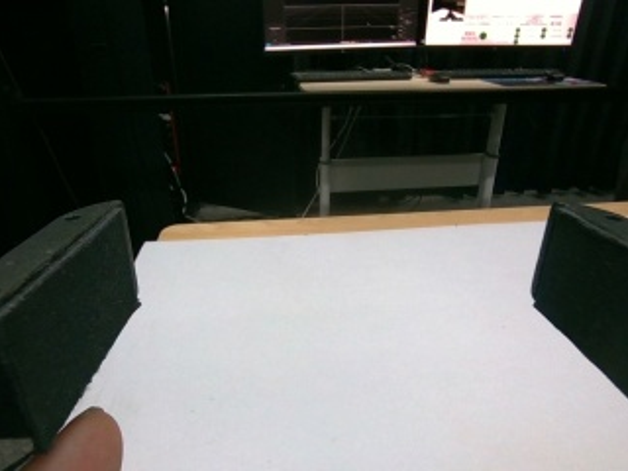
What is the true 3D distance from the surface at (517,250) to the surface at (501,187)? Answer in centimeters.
Roughly 237.2 cm.
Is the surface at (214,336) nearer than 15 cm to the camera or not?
no
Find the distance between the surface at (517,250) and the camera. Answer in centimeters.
51.2 cm.
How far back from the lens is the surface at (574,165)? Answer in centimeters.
Around 265.1 cm.
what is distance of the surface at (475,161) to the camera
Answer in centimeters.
The depth is 205.9 cm.
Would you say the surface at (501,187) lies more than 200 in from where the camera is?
no
